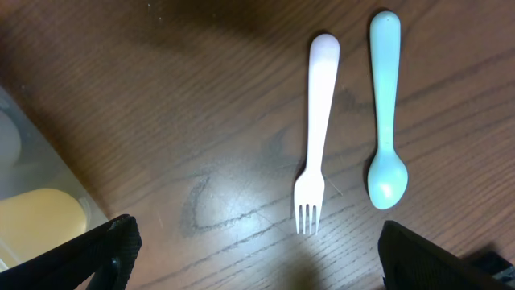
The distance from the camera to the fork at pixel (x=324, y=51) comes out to 0.189 m.
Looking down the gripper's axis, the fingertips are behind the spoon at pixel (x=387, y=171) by 0.112 m.
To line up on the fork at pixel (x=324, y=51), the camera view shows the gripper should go up.
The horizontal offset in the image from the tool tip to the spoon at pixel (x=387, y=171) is 0.107 m right.
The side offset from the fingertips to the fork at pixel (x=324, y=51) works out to 0.050 m right.
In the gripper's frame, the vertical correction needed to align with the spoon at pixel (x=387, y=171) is 0.037 m down.
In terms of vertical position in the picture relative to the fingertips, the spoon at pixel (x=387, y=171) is further up.
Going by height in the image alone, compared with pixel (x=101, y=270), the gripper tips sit higher.
